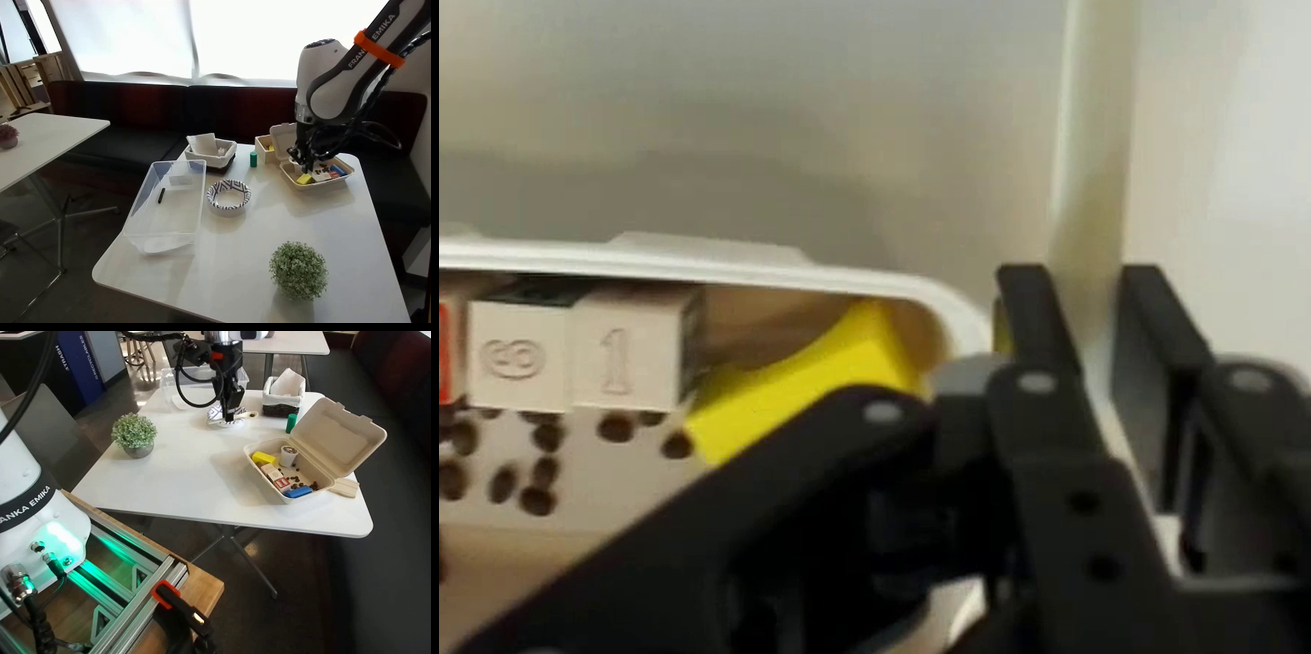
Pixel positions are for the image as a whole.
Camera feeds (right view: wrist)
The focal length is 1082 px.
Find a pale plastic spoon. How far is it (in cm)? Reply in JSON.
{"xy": [1099, 101], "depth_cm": 16.3}
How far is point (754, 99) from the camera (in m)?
0.306
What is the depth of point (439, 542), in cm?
36.9
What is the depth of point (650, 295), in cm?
30.5
